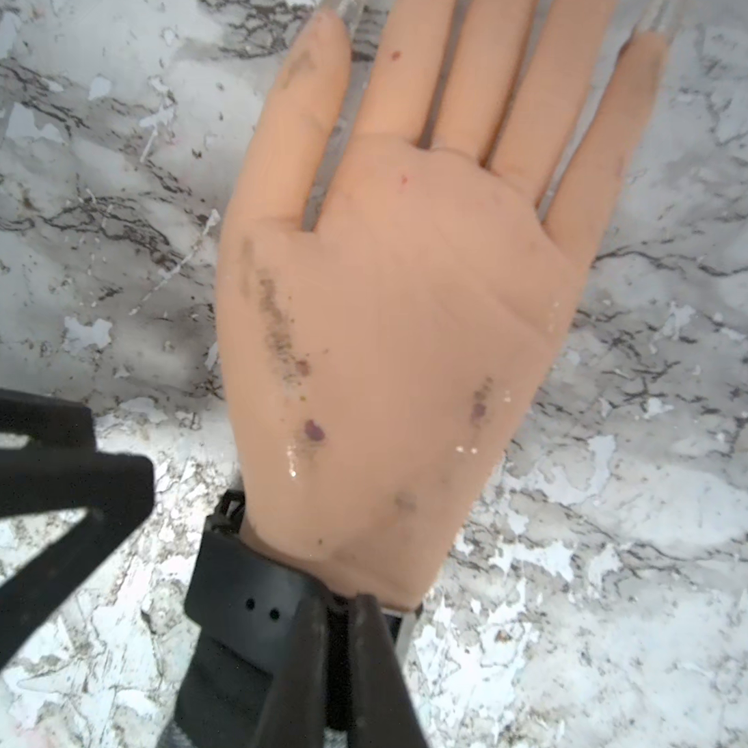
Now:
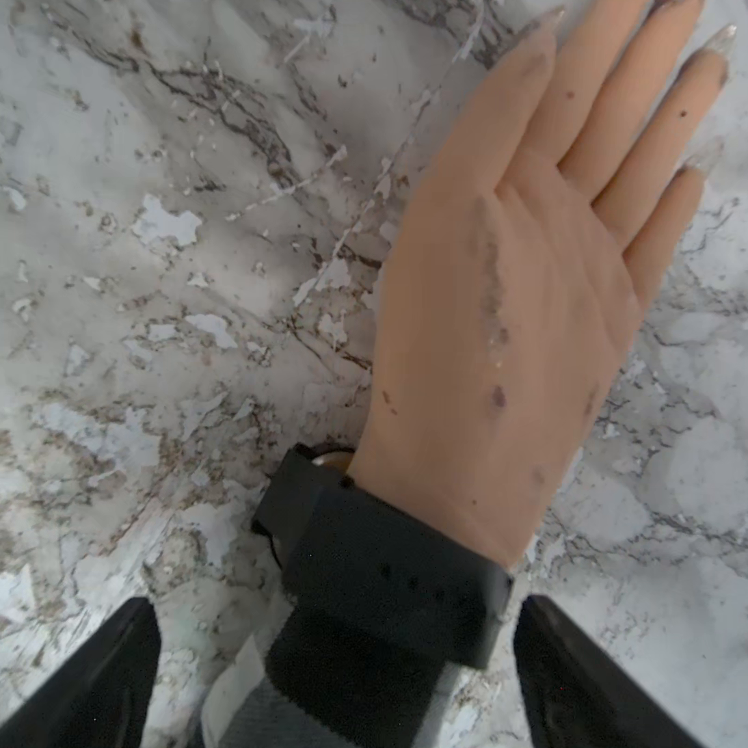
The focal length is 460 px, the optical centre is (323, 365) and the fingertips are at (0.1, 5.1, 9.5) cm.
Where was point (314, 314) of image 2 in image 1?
[223, 372]
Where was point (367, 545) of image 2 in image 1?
[229, 582]
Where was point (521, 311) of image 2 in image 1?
[324, 335]
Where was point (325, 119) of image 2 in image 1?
[190, 195]
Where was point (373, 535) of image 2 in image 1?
[232, 572]
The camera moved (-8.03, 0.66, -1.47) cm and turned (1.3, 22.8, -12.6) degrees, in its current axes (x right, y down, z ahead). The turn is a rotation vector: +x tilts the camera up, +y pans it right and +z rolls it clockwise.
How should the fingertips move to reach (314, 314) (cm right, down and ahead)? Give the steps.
Same point in image 1: (223, 372)
Lens distortion: small
Corrected for the turn = (223, 372) rotated by (-1.3, -22.8, 12.6) degrees = (2, 336)
Disparity in x = 2 - 314 = -312 px
Pixels from centre = 2 - 323 = -321 px
Depth = (focal length · move right - pixels from centre · move ahead) / disparity = (460 · (-8.03) - (-321) · (-1.47)) / (-312) = (-3693.8 - 471.87) / (-312) = -4165.67 / (-312) = 13.4 cm
Right of the camera = (x - centre x) · depth / focal length = (314 - 323) · 13.4 / 460 = -0.3 cm
Down from the camera = (y - centre y) · depth / focal length = (314 - 365) · 13.4 / 460 = -1.5 cm
From the fingertips = (right, down, depth) - fingertips = (-0.3, -1.5, 13.4) - (0.1, 5.1, 9.5) = (-0.4, -6.6, 3.9) cm
Between the fingers? no
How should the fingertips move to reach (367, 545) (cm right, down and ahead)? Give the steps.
Same point in image 1: (229, 582)
Lens distortion: small
Corrected for the turn = (229, 582) rotated by (-1.3, -22.8, 12.6) degrees = (-55, 588)
Disparity in x = -55 - 367 = -422 px
Pixels from centre = -55 - 323 = -378 px
Depth = (focal length · move right - pixels from centre · move ahead) / disparity = (460 · (-8.03) - (-378) · (-1.47)) / (-422) = (-3693.8 - 555.66) / (-422) = -4249.46 / (-422) = 10.1 cm
Right of the camera ≈ 1.0 cm
Down from the camera ≈ 3.7 cm
From the fingertips = (right, down, depth) - fingertips = (1.0, 3.7, 10.1) - (0.1, 5.1, 9.5) = (0.9, -1.4, 0.6) cm
Between the fingers? maybe
